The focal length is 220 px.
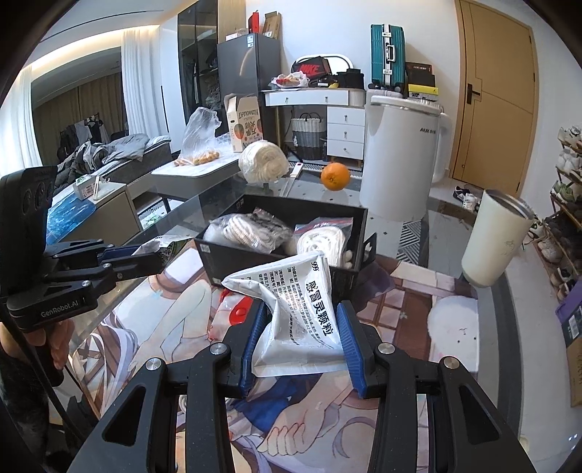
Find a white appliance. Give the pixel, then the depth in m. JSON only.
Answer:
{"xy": [400, 156], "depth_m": 0.324}

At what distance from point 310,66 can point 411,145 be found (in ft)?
6.993

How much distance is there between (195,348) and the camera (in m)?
0.201

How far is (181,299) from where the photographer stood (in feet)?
0.825

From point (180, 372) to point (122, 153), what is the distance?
2.010 meters

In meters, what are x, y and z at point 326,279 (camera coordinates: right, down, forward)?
(0.015, 0.017, 0.137)

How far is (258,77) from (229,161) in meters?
1.382

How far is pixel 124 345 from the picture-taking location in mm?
189

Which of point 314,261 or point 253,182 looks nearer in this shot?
point 314,261

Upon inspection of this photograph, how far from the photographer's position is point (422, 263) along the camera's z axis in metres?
0.298

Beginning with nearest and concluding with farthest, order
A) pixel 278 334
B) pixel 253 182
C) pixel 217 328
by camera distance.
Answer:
pixel 278 334 → pixel 217 328 → pixel 253 182

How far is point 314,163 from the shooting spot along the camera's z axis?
2077 mm

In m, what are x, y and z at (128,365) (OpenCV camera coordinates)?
(-0.195, 0.128, 0.170)

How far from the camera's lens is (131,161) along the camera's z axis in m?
1.262

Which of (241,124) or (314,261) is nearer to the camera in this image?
(314,261)

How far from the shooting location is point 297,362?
0.098 meters

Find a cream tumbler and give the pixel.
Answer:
(495, 240)

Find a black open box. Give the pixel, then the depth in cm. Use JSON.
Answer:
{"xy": [218, 255], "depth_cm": 22.5}

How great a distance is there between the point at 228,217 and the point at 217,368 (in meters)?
0.182

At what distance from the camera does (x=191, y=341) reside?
0.207 m

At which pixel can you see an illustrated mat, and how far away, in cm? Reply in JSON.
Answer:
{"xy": [418, 306], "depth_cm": 23.7}
